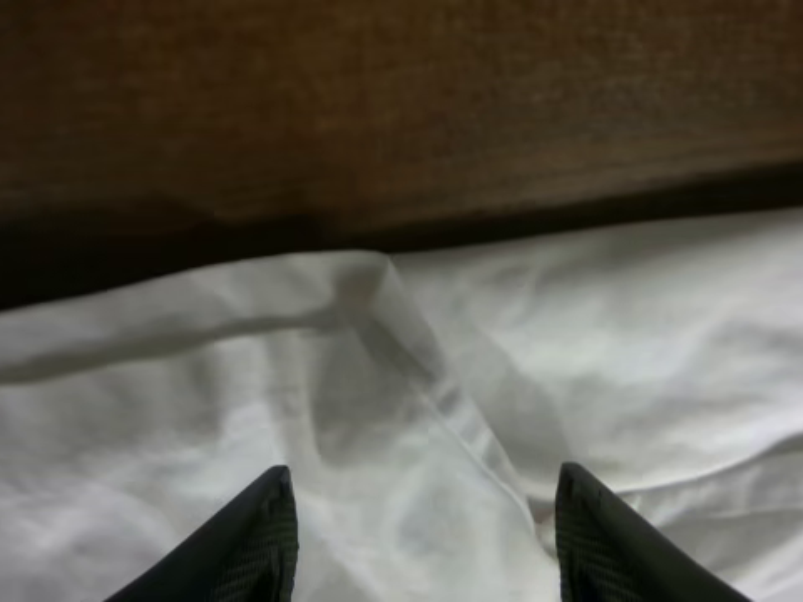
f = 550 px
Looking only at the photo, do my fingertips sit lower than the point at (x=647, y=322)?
Yes.

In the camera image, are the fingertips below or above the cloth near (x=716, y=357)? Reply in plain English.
In the camera image, the fingertips are below the cloth near (x=716, y=357).

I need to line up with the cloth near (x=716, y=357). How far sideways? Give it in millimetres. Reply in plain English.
I'd say 73 millimeters right.

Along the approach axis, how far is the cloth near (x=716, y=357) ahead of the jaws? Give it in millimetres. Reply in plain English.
46 millimeters from the fingertips.

